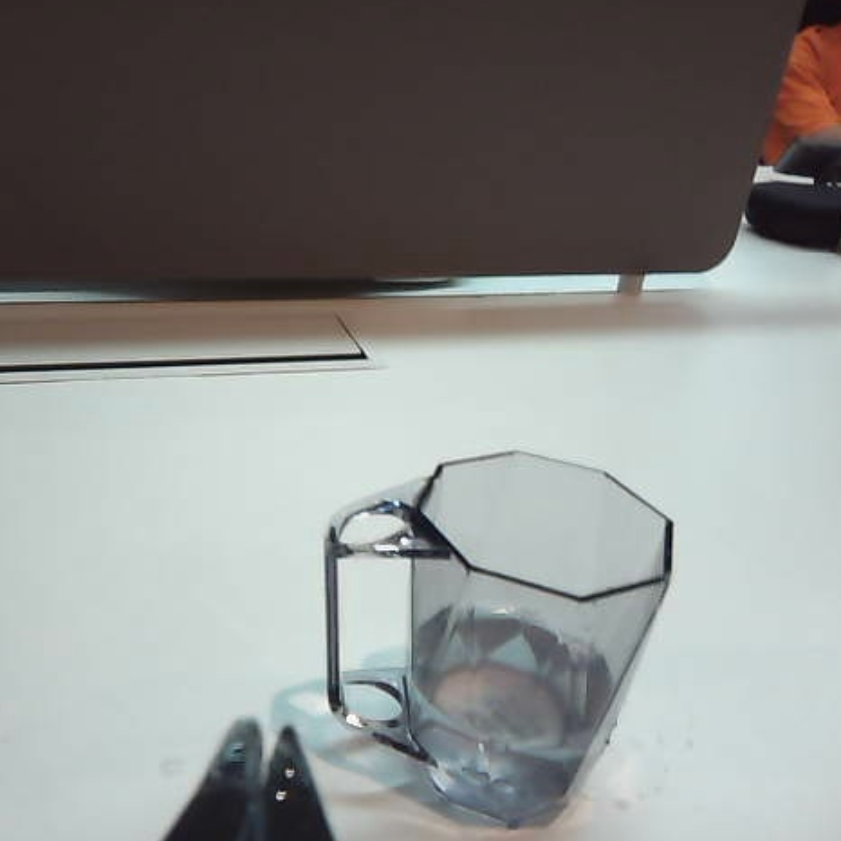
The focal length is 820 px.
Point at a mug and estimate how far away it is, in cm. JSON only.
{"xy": [495, 670], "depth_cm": 24.3}
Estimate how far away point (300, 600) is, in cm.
37.4
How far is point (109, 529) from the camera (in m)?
0.411
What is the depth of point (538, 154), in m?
0.713
